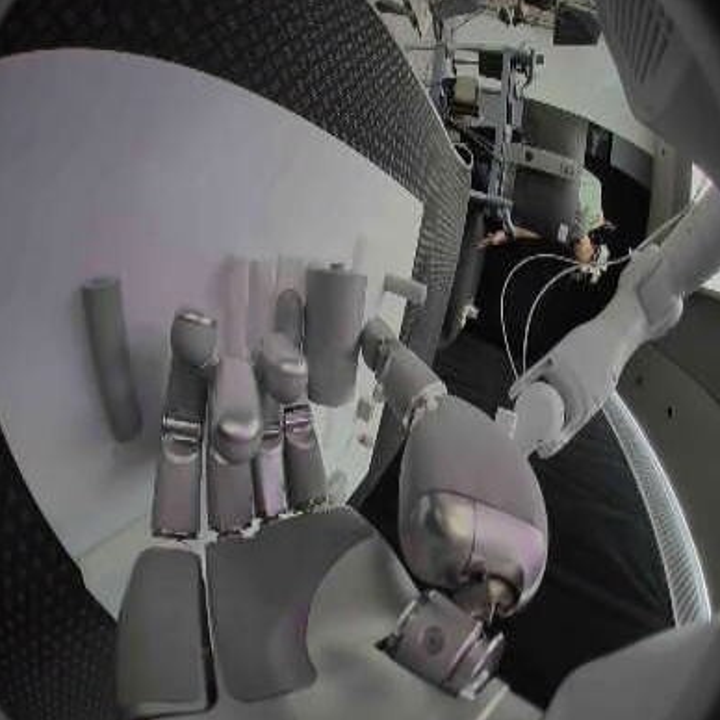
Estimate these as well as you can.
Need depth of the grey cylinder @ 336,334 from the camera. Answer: 13 centimetres
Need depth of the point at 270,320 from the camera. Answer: 13 centimetres
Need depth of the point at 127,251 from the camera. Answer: 6 centimetres
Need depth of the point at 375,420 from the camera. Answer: 40 centimetres
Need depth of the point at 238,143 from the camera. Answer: 9 centimetres
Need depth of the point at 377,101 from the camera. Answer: 17 centimetres
